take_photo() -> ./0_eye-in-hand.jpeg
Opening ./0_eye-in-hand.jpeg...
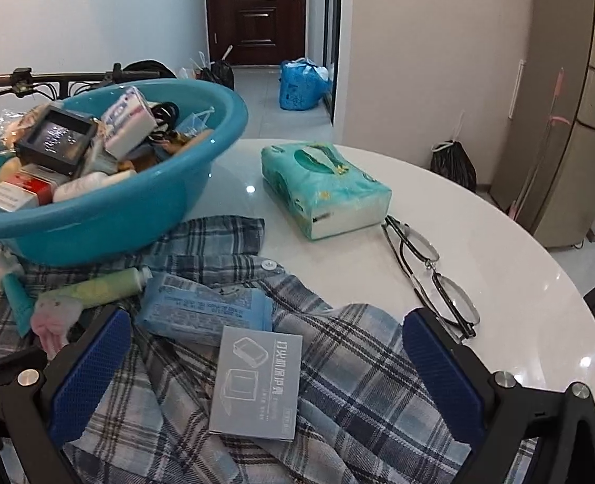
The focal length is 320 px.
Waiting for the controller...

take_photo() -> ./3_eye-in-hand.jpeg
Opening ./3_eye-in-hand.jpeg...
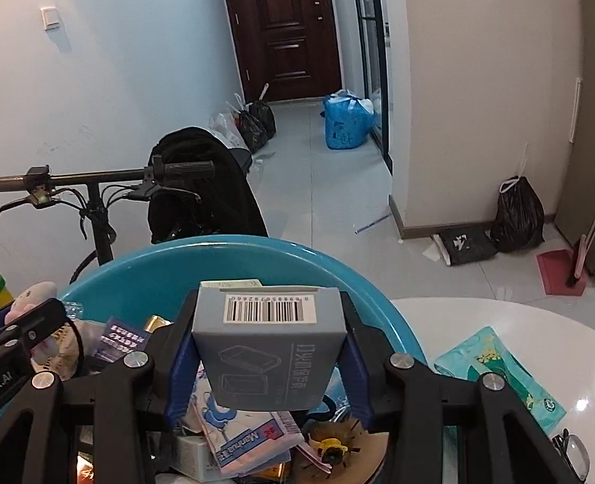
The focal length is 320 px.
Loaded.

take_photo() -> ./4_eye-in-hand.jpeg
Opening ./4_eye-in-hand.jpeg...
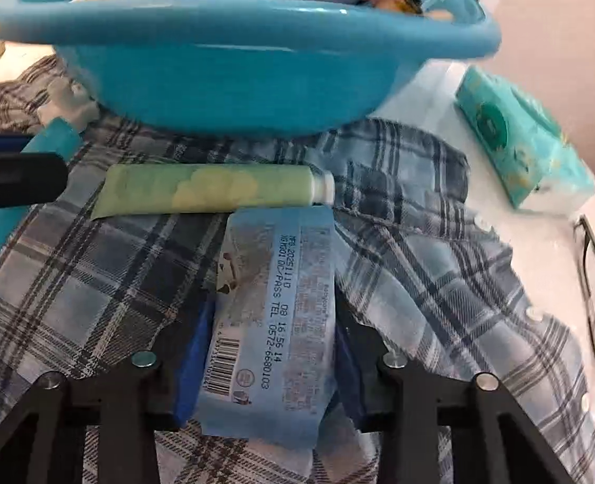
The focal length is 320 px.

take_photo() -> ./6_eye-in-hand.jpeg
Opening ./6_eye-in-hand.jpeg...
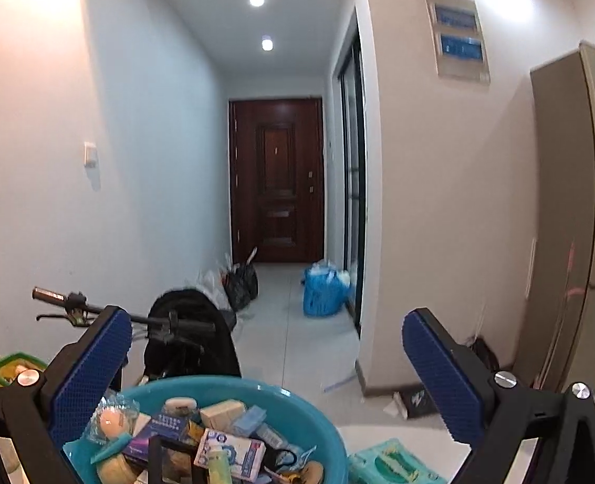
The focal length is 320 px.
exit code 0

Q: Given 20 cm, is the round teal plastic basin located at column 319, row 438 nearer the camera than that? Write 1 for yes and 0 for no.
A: 0
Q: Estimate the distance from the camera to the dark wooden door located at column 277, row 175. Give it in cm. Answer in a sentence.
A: The depth of the dark wooden door located at column 277, row 175 is 395.2 cm.
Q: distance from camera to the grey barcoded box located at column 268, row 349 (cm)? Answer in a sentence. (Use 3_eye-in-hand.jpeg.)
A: The distance from the camera to the grey barcoded box located at column 268, row 349 is 9.4 cm.
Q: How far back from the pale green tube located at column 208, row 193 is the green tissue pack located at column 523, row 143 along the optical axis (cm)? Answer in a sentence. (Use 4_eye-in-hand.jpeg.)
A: The additional distance from the camera to the green tissue pack located at column 523, row 143, beyond the pale green tube located at column 208, row 193, is 3.7 cm.
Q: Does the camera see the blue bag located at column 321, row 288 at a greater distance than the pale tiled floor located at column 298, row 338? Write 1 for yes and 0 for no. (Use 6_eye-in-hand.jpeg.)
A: 1
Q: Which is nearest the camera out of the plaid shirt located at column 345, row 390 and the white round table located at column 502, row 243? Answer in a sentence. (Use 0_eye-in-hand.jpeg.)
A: In the comparison between the plaid shirt located at column 345, row 390 and the white round table located at column 502, row 243, the closer to the camera is the plaid shirt.
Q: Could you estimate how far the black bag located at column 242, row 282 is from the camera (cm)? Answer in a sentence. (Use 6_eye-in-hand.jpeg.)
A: The black bag located at column 242, row 282 appears at a camera distance of 288.7 cm.
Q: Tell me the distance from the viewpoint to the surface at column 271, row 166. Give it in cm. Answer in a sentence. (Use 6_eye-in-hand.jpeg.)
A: Along the camera's viewing axis, the surface at column 271, row 166 is 392.9 cm out.
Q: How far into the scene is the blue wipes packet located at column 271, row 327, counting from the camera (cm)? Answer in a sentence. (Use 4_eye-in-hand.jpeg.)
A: The blue wipes packet located at column 271, row 327 is at a depth of 9.9 cm.
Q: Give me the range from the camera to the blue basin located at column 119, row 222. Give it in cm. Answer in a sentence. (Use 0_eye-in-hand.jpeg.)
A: Seen from the camera, the blue basin located at column 119, row 222 lies at a depth of 21.2 cm.
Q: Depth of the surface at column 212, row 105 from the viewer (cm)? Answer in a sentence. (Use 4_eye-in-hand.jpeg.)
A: The z-distance from the camera to the surface at column 212, row 105 is 12.5 cm.
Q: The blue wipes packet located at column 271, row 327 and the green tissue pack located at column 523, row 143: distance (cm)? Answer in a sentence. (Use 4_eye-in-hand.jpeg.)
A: Going straight from the blue wipes packet located at column 271, row 327 to the green tissue pack located at column 523, row 143 covers 20.0 cm.
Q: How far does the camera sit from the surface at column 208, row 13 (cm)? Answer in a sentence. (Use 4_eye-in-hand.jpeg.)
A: The surface at column 208, row 13 sits 6.2 cm from the camera.
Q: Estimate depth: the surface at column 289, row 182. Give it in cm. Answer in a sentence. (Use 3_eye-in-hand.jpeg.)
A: By my estimate, the surface at column 289, row 182 is 210.6 cm from the camera.
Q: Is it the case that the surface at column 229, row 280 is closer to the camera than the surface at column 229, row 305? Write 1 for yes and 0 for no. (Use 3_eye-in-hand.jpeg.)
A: 0
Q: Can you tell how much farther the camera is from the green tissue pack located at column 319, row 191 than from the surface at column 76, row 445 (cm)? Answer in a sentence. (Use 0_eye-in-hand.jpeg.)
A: The difference in camera distance, the green tissue pack located at column 319, row 191 minus the surface at column 76, row 445, is 14.3 cm.
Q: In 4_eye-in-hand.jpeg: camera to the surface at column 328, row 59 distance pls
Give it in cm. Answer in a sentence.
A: In camera coordinates, the surface at column 328, row 59 has a depth of 10.1 cm.
